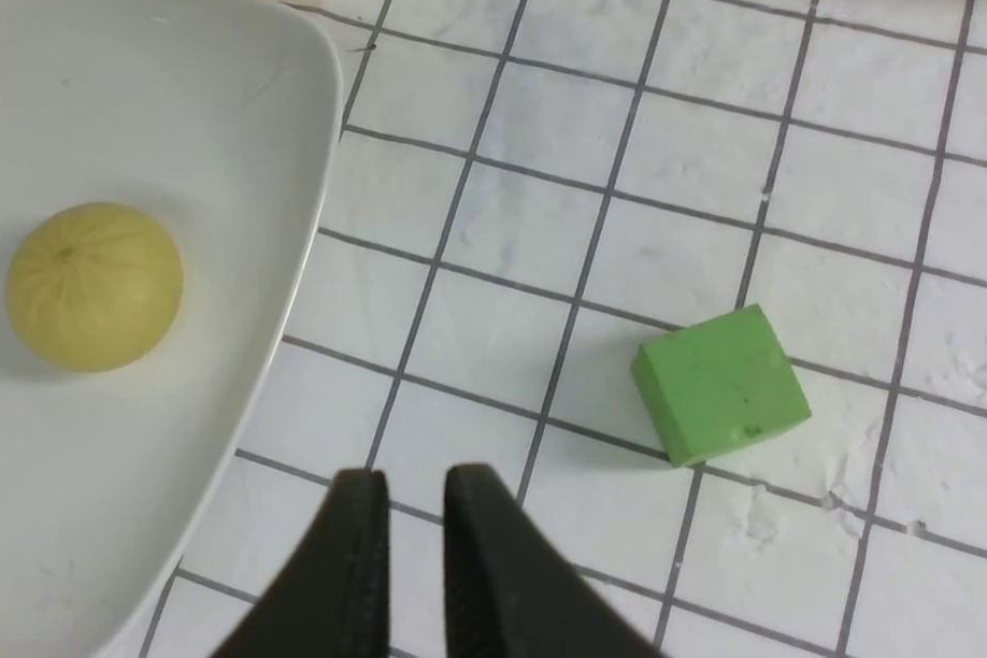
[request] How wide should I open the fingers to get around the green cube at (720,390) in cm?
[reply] Something like 4.1 cm.
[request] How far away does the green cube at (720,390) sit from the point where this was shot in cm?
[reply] 26.9 cm, roughly.
